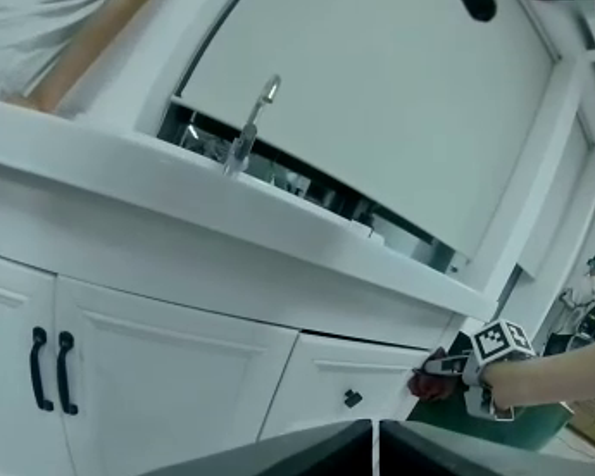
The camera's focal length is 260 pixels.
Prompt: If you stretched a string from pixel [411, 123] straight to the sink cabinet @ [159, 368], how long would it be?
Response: About 111.7cm.

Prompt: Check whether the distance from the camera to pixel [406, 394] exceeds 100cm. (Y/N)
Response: N.

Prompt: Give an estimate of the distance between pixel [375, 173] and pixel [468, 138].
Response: About 54.0cm.

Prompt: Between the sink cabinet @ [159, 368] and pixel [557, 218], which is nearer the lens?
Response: The sink cabinet @ [159, 368].

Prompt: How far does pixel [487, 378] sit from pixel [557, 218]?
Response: About 216.2cm.

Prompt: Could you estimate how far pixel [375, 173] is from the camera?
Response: About 99.5cm.

